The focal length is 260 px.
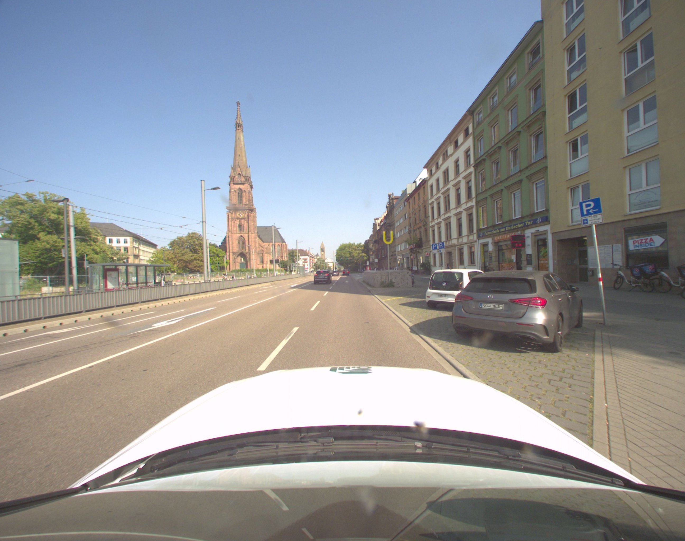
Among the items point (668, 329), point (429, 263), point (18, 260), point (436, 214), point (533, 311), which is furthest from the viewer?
point (429, 263)

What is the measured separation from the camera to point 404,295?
47.7ft

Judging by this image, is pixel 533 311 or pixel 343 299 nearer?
pixel 533 311

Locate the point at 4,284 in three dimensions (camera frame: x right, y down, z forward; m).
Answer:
(-22.14, 0.99, 16.53)

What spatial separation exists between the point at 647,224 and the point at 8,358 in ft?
70.1

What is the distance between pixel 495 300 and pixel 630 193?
13.5m

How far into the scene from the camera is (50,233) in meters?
58.9

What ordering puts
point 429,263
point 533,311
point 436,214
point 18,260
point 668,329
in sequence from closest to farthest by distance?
point 533,311 → point 668,329 → point 18,260 → point 436,214 → point 429,263

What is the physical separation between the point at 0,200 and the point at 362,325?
279 ft

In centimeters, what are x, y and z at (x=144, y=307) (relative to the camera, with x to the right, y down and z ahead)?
(-1047, 197, 1322)

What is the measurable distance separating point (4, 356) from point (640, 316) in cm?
1519

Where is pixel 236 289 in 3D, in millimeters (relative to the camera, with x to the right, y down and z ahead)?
(-10960, 1966, 25297)

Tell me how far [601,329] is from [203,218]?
23.4m

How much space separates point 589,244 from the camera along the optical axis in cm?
1404

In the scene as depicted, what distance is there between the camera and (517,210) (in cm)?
2062

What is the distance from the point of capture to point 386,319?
7.68m

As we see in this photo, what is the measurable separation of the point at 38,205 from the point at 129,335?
7586 cm

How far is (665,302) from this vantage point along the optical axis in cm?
856

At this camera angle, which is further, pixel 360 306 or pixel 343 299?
pixel 343 299

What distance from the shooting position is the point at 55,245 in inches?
2097

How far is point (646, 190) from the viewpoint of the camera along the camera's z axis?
11.5m

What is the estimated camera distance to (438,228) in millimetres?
36578

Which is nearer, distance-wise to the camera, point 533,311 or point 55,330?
point 533,311
